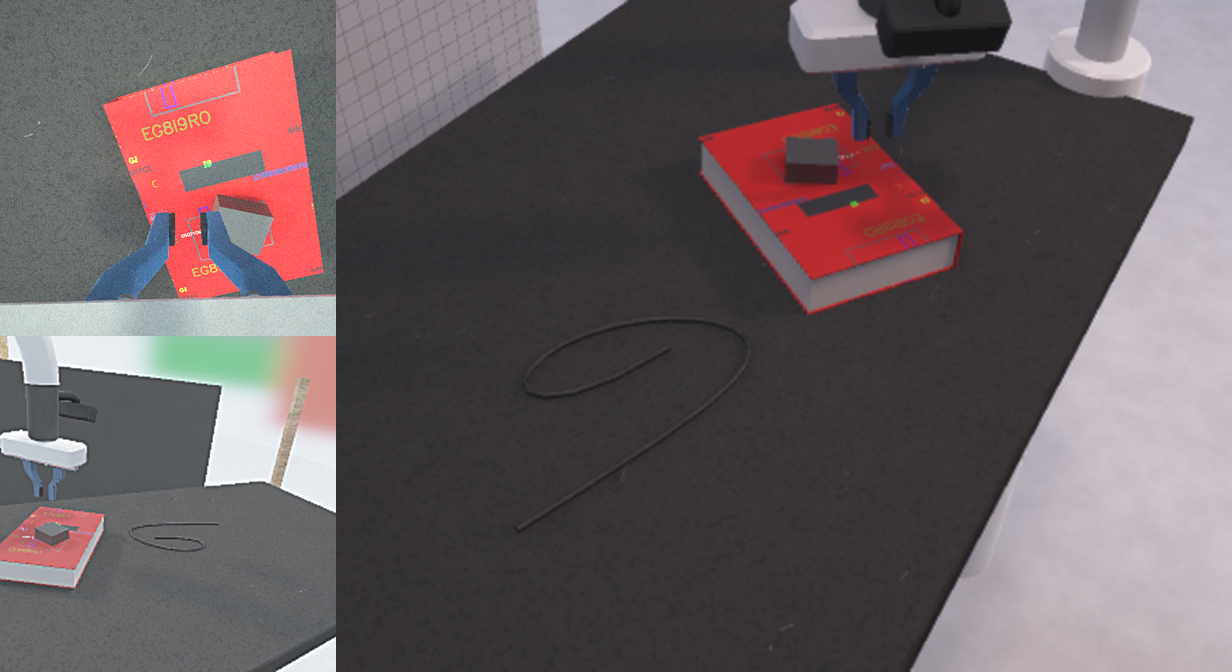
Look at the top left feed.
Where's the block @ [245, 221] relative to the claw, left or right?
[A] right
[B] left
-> A
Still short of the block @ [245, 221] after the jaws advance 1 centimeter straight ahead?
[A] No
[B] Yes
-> B
